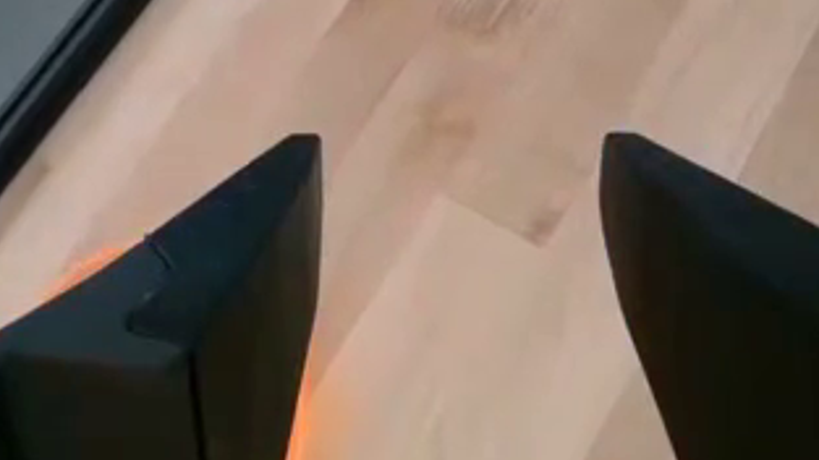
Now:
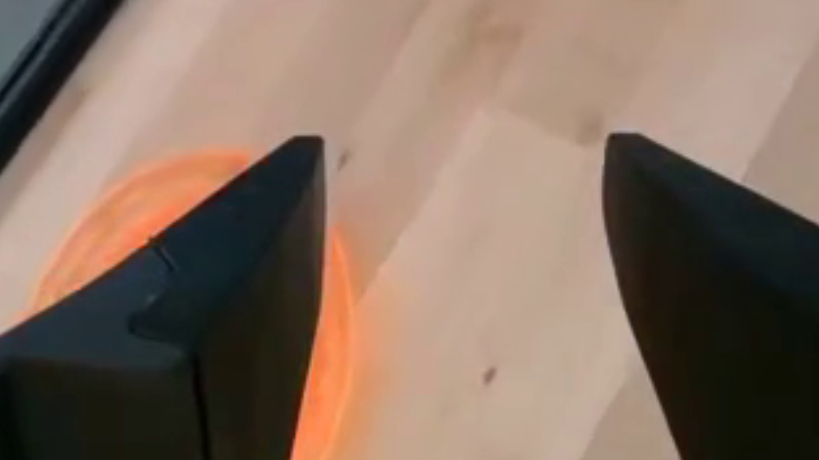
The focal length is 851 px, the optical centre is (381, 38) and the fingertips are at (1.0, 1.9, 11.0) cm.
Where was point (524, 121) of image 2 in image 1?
[478, 214]
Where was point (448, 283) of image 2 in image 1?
[401, 376]
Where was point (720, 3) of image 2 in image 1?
[666, 102]
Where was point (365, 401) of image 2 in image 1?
out of view
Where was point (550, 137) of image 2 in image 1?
[503, 230]
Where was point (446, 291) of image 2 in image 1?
[398, 384]
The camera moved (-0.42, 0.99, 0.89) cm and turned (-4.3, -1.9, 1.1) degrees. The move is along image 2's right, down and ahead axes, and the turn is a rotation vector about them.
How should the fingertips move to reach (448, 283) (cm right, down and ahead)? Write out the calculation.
Same point in image 1: (401, 376)
Lens distortion: small
With the camera's turn undone = (401, 376) rotated by (4.3, 1.9, -1.1) degrees = (434, 304)
Disparity in y = 304 − 283 = 21 px
Pixels from centre = 304 − 38 = 266 px
Depth = (focal length × move down − pixels from centre × move ahead) ÷ disparity = (851 × 0.99 − 266 × 0.89) ÷ 21 = (842.49 − 236.74) ÷ 21 = 605.75 ÷ 21 = 28.8 cm
Right of the camera = (x − centre x) × depth ÷ focal length = (448 − 381) × 28.8 ÷ 851 = 2.3 cm
Down from the camera = (y − centre y) × depth ÷ focal length = (283 − 38) × 28.8 ÷ 851 = 8.3 cm
Offset = (right, down, depth) − fingertips = (2.3, 8.3, 28.8) − (1.0, 1.9, 11.0) = (1.3, 6.4, 17.8) cm
Would closing now pinch that exact spot? no
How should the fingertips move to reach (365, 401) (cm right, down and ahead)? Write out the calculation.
Same point in image 1: out of view, so can't triangulate
Depth ≈ 29.0 cm
Right of the camera = (x − centre x) × depth ÷ focal length = (365 − 381) × 29.0 ÷ 851 = -0.5 cm
Down from the camera = (y − centre y) × depth ÷ focal length = (401 − 38) × 29.0 ÷ 851 = 12.4 cm
Offset = (right, down, depth) − fingertips = (-0.5, 12.4, 29.0) − (1.0, 1.9, 11.0) = (-1.5, 10.5, 18.0) cm
Would closing now pinch that exact spot? no
